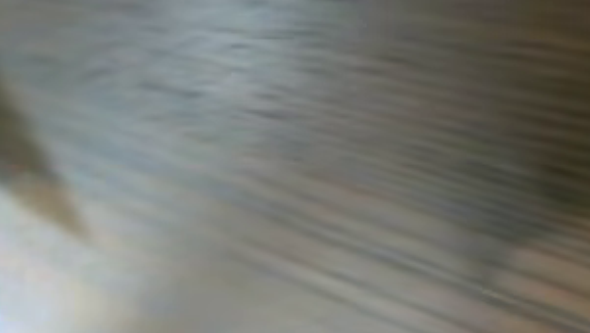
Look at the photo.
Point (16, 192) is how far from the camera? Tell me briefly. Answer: Maybe 0.225 m.
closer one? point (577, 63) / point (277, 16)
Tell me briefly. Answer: Closer: point (577, 63)
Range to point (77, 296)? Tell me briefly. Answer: It's roughly 0.264 m from the lens.
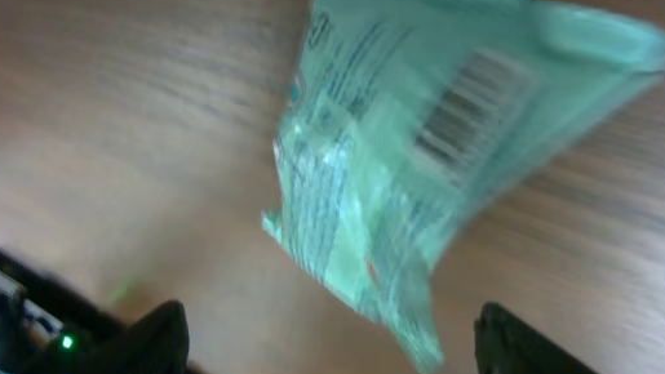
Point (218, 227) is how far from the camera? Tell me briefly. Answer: Maybe 0.242 m.
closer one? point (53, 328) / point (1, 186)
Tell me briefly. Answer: Closer: point (1, 186)
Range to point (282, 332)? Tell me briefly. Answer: It's roughly 0.280 m from the lens.
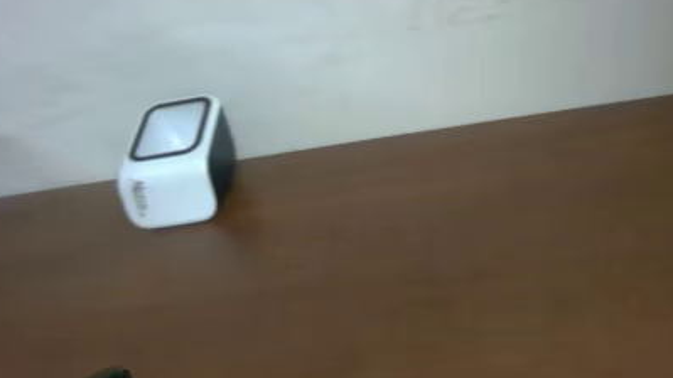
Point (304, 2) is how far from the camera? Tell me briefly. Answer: Maybe 0.572 m.
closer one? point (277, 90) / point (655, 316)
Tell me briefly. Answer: Closer: point (655, 316)
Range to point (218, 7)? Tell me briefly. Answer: It's roughly 0.585 m from the lens.
